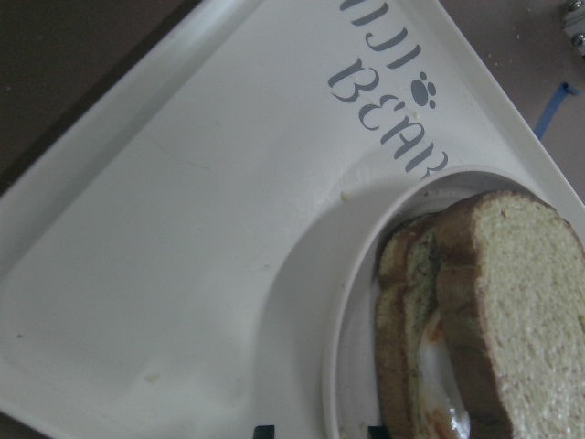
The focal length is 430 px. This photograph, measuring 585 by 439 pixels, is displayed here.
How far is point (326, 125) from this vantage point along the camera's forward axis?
8.37 inches

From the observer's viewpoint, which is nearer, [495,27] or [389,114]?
[389,114]

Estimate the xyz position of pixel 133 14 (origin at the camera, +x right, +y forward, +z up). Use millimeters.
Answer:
(-66, 177, 87)

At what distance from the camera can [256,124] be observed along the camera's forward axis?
19.5 centimetres

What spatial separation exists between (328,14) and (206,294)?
0.508ft

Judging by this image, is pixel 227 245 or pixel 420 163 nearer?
pixel 227 245

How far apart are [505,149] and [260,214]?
0.604ft

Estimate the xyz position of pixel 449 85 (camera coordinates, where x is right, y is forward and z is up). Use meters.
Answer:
(0.095, 0.258, 0.083)

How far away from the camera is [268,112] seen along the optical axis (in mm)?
199

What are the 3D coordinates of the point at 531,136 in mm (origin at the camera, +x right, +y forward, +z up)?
(161, 286, 57)

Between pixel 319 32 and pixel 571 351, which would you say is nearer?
pixel 571 351

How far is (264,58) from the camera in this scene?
7.93 inches

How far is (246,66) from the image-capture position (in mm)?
197

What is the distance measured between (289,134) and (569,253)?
14.4cm

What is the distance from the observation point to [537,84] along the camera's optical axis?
0.307 m

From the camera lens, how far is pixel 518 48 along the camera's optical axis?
0.987ft

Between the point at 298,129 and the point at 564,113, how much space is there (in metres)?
0.234

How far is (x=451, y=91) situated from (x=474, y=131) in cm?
2.9

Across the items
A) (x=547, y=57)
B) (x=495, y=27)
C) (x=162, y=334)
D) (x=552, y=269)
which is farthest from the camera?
(x=547, y=57)

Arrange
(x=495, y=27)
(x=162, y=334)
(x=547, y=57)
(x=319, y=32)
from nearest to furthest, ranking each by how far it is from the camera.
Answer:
1. (x=162, y=334)
2. (x=319, y=32)
3. (x=495, y=27)
4. (x=547, y=57)

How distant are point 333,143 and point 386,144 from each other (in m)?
0.033

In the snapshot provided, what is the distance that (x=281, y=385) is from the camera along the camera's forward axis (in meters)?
0.183

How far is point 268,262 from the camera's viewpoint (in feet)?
0.618
